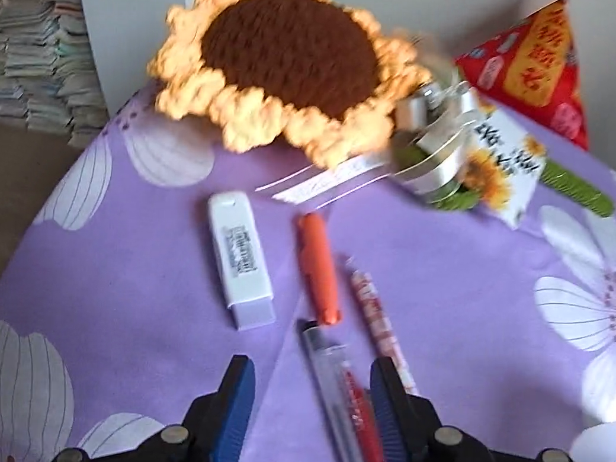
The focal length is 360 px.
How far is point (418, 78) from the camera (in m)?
0.223
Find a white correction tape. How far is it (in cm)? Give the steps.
Location: (240, 259)
Edge pixels: (217, 265), (263, 254)
Size in the image = √((263 - 217)² + (265 - 254)²) = 47 px
True size ≈ 2.4 cm
Depth = focal length × true size / size in the image = 360 × 2.4 / 47 = 18.4 cm
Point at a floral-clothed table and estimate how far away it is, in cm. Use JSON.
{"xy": [128, 273], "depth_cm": 18.1}
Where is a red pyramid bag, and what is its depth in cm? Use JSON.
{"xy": [536, 66], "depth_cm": 32.0}
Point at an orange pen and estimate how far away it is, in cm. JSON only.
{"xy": [320, 268], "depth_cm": 19.1}
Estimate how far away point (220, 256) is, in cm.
17.9
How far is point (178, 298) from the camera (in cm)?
18.0
